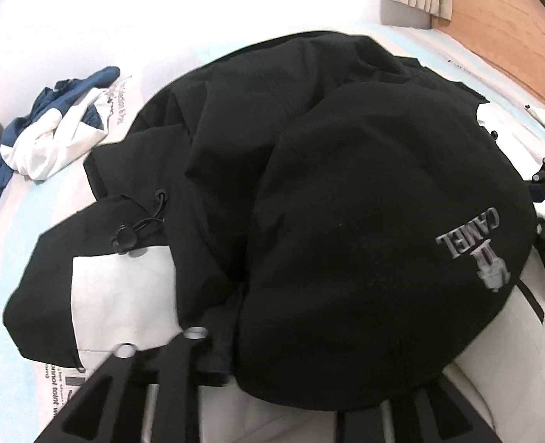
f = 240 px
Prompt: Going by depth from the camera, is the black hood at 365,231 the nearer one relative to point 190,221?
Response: Yes

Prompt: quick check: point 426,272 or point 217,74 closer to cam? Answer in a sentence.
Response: From the camera's viewpoint, the closer of point 426,272 and point 217,74 is point 426,272.

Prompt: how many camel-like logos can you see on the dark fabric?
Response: just one

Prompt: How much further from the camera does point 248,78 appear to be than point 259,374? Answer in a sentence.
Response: The depth gap between point 259,374 and the farther point 248,78 is 2.7 inches.

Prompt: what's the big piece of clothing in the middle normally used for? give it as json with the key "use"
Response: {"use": "wearing on the upper body"}

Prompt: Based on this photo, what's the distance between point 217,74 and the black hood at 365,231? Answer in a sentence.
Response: The 3D distance between point 217,74 and the black hood at 365,231 comes to 5.9 inches.

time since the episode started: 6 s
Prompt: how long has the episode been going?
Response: 6 seconds

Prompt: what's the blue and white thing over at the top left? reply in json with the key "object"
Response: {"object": "crumpled piece of fabric"}

